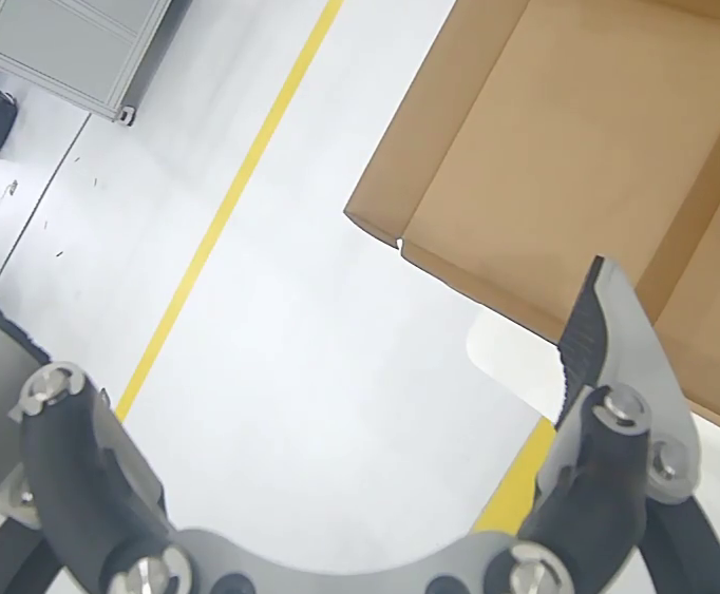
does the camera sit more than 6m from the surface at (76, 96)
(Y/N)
N
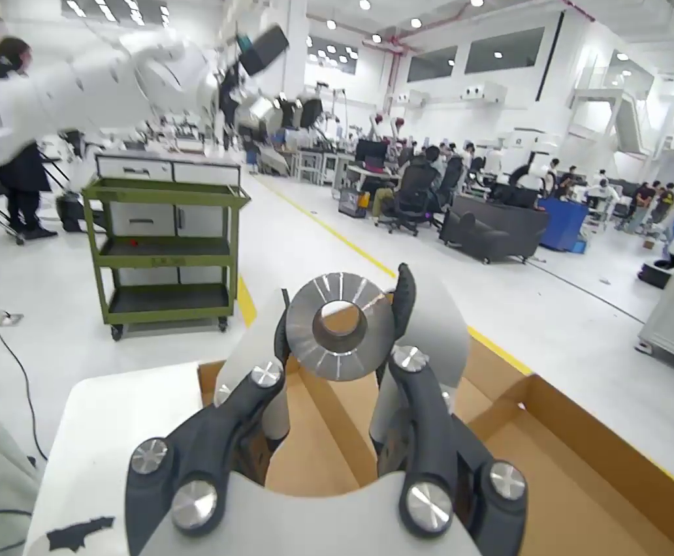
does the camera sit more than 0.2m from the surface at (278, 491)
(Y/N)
Y
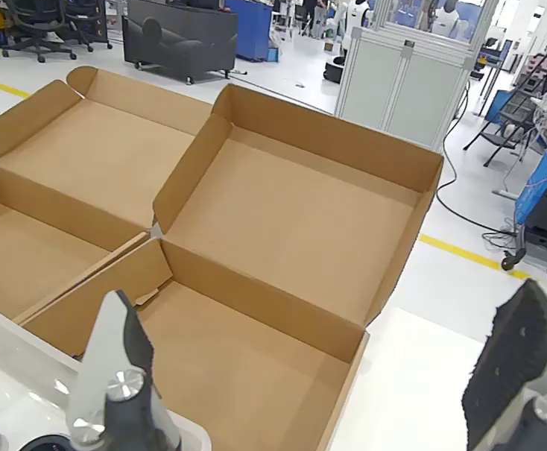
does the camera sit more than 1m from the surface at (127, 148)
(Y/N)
N
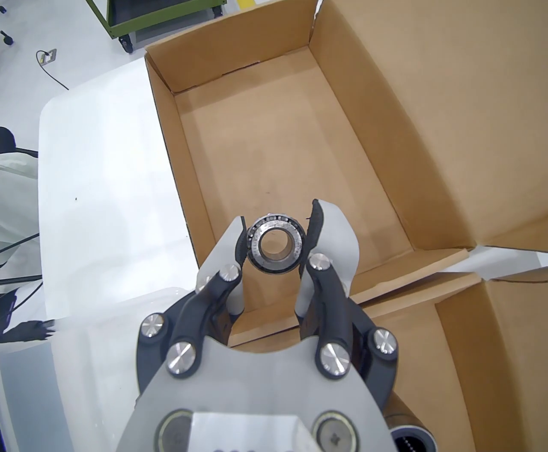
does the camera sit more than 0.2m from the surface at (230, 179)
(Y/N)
Y
